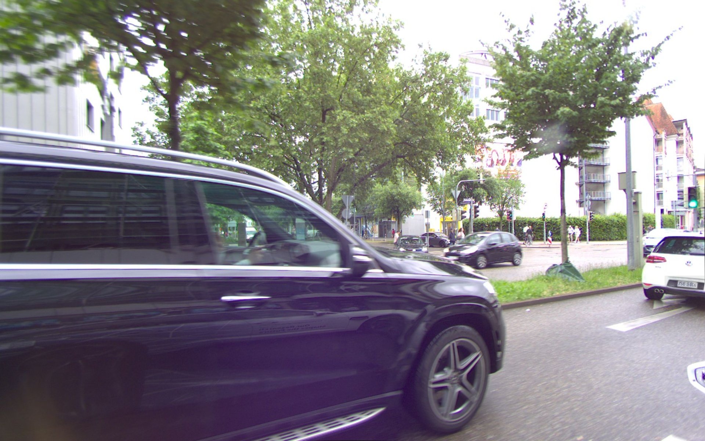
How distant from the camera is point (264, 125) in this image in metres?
5.91

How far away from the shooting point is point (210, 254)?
3.28 metres

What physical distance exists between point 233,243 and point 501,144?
945 centimetres

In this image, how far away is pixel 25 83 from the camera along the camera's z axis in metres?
3.91

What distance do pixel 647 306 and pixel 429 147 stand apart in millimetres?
20405

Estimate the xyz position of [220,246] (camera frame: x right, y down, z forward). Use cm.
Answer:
(-125, 21, 336)

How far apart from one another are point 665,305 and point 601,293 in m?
1.17

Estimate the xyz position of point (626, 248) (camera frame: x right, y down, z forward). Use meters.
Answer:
(9.03, 0.82, 12.05)

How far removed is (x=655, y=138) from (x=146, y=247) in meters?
81.0

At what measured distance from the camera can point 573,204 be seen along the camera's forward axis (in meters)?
62.3

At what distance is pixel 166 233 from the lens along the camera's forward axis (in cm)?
182

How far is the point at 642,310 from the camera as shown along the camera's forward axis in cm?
742

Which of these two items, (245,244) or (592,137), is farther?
(592,137)

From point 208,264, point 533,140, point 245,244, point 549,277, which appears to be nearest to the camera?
point 208,264

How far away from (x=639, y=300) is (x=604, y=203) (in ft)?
225

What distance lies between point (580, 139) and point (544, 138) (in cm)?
123

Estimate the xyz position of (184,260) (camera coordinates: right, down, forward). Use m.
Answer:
(-1.23, 0.26, 2.61)

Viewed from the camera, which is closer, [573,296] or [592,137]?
[573,296]

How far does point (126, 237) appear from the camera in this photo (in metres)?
1.60

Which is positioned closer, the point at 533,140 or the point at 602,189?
the point at 533,140

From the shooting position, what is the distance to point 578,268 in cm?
1040

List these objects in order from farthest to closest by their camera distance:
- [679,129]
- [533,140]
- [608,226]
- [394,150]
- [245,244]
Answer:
[679,129] > [608,226] > [394,150] > [533,140] > [245,244]

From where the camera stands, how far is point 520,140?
9692 millimetres
